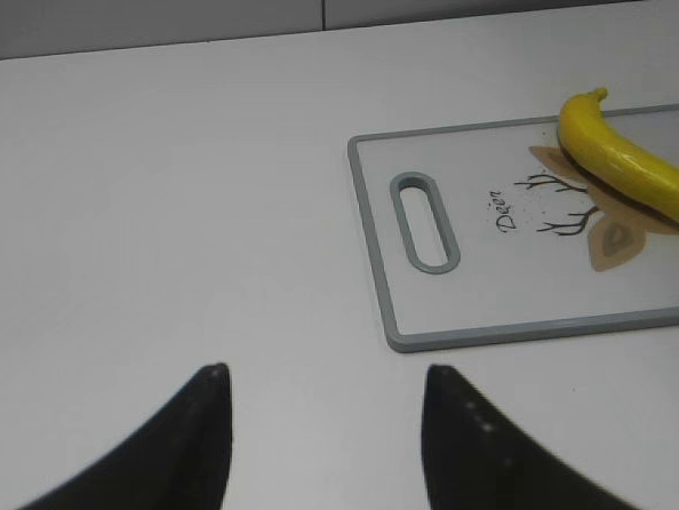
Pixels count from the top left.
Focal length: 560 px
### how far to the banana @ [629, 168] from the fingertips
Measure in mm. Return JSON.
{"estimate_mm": 401}

